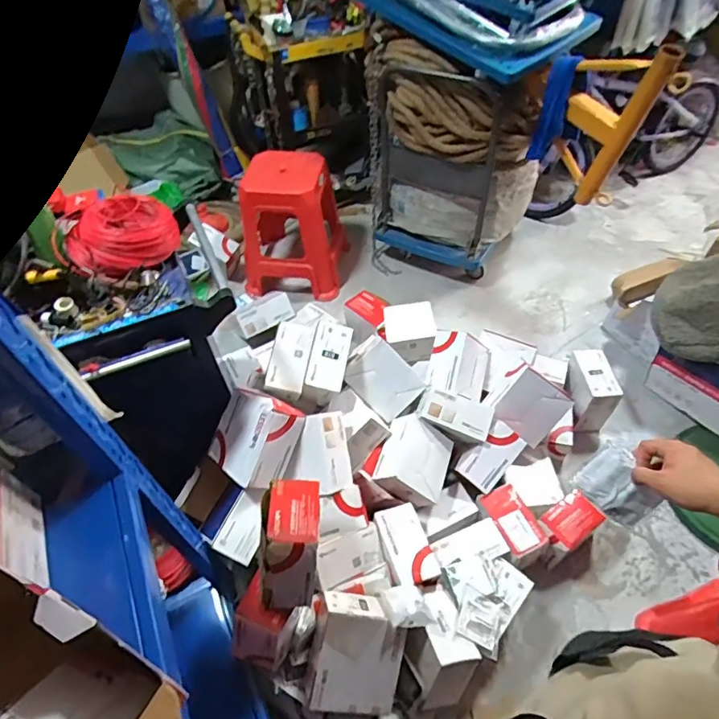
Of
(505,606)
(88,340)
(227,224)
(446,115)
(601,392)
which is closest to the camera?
(88,340)

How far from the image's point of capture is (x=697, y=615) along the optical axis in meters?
1.140

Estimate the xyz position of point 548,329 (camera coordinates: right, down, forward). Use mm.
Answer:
(793, -127, 2097)

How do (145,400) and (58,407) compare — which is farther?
(145,400)

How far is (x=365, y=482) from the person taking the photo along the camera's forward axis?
1343mm

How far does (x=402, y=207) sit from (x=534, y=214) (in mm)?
906

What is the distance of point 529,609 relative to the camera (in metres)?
1.326

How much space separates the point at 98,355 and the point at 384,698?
0.937 m

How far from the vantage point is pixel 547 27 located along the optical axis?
1.664m

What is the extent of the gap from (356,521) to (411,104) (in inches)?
57.39

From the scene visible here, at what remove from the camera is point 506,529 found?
1.357m

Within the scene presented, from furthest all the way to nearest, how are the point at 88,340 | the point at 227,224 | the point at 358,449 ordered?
the point at 227,224, the point at 358,449, the point at 88,340

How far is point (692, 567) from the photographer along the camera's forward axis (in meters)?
1.445

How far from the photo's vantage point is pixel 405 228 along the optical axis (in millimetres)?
2212

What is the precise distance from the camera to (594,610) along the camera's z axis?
135.2cm

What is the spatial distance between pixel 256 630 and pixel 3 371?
753 millimetres

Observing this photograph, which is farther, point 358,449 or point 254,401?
point 358,449

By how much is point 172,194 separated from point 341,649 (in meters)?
2.330

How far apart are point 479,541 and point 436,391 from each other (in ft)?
1.356

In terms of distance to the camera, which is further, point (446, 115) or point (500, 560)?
point (446, 115)

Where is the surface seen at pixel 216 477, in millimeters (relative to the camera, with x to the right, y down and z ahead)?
(-392, 323, 1370)

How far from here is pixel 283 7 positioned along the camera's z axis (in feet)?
7.308

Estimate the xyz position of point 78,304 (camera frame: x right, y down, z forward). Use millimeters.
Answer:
(-568, -111, 1008)
